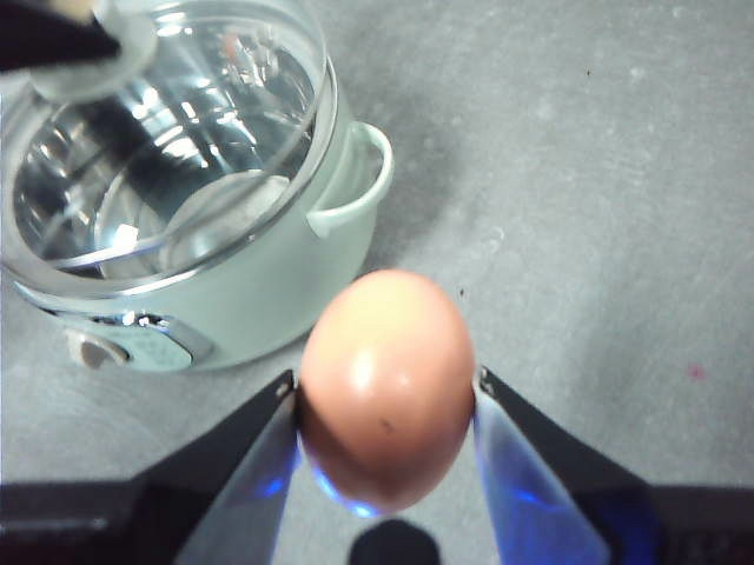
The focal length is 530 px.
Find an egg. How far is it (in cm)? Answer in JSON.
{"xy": [385, 393], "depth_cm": 10.6}
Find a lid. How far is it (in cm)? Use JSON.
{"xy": [150, 158], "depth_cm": 43.1}
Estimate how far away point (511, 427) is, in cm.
10.0
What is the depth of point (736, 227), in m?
0.381
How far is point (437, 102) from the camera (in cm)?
48.6
